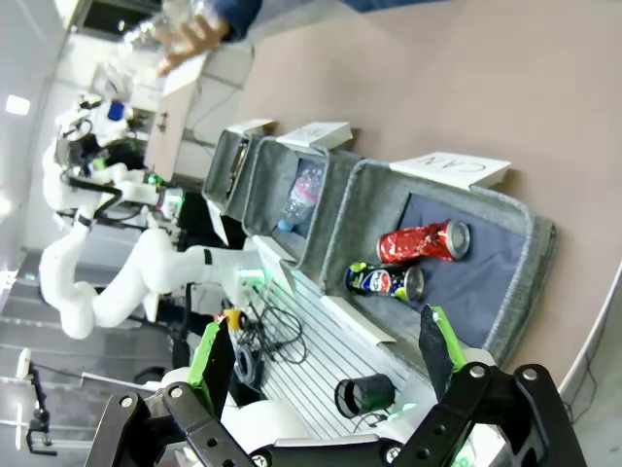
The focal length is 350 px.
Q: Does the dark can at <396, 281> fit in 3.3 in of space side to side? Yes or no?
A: yes
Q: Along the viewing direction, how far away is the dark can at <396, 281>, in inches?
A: 19.1 in
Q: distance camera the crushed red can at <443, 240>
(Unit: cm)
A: 43.4 cm
